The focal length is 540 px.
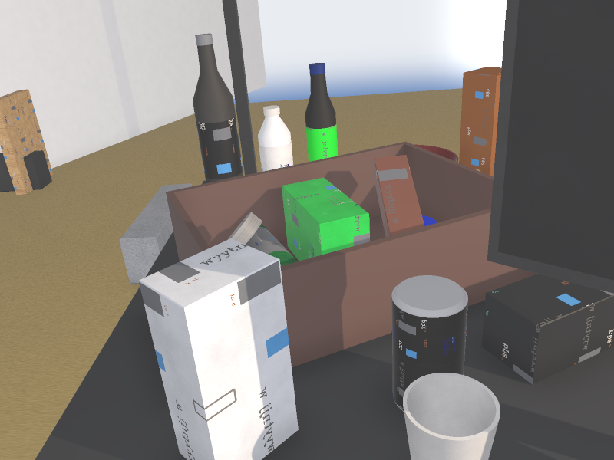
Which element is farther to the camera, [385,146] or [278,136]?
[278,136]

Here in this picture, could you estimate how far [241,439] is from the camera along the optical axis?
17.76 inches

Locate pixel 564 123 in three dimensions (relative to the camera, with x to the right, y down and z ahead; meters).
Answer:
(0.185, -0.077, 0.390)

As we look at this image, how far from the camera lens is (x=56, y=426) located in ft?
1.751

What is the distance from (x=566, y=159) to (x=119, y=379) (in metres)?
0.489

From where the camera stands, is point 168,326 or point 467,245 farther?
point 467,245

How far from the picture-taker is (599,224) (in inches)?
15.76

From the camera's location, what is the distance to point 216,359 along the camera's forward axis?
40.7 cm

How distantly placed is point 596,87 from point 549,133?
4.4 centimetres

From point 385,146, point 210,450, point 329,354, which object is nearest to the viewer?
point 210,450

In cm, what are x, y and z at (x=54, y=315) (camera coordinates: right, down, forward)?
(-93.8, 31.7, 201.2)

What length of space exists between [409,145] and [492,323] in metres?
0.394

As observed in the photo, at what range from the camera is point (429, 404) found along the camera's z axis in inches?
17.06

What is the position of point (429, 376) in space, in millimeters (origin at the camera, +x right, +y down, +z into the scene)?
(96, 115, 427)

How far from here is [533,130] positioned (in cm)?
40.6

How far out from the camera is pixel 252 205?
32.34 inches

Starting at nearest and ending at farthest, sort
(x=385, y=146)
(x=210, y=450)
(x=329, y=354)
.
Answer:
(x=210, y=450) < (x=329, y=354) < (x=385, y=146)

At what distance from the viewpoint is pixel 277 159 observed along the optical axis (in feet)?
3.333

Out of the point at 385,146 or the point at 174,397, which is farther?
the point at 385,146

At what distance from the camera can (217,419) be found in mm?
425

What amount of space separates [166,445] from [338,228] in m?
0.316

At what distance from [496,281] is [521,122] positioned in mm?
310

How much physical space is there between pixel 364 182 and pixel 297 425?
476 mm
